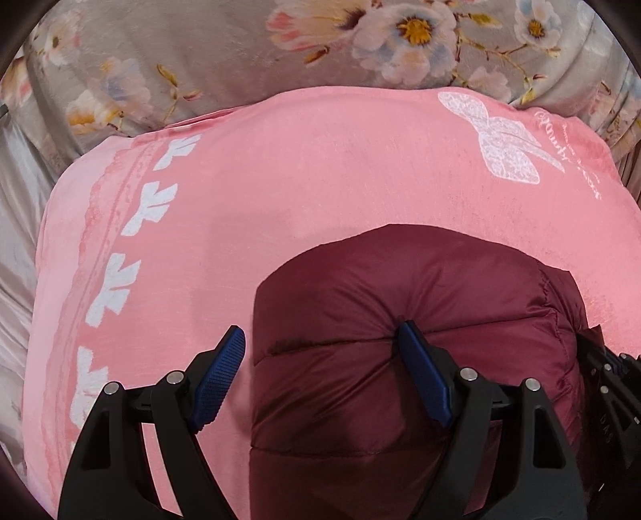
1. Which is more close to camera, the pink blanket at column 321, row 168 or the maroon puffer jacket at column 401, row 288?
The maroon puffer jacket.
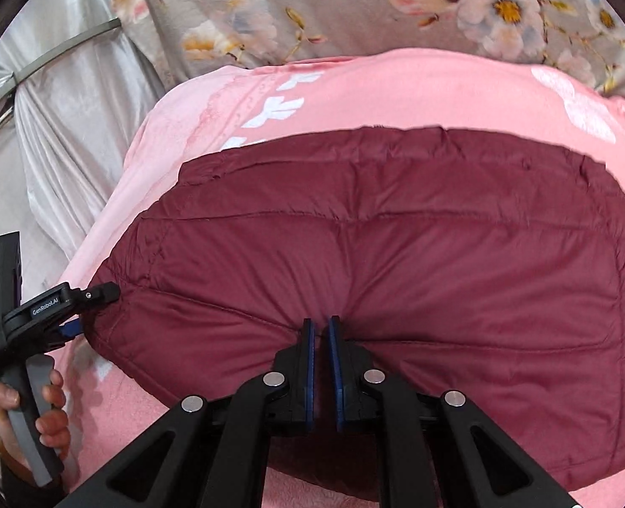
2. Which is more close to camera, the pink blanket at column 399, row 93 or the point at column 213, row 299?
The point at column 213, row 299.
